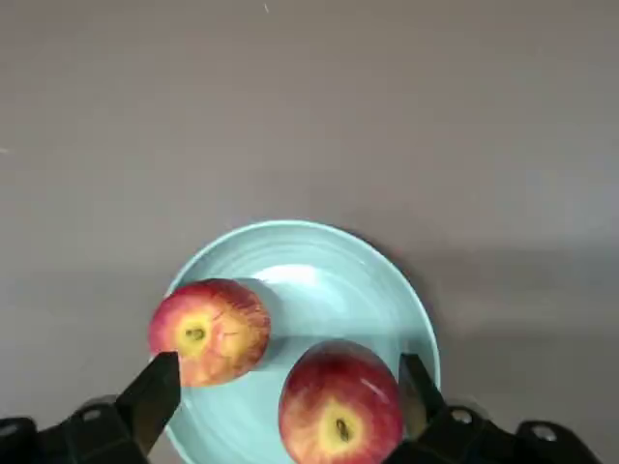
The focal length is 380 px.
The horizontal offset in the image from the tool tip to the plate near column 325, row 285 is 0.017 meters to the right.
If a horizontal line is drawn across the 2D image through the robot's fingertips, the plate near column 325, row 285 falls above it.
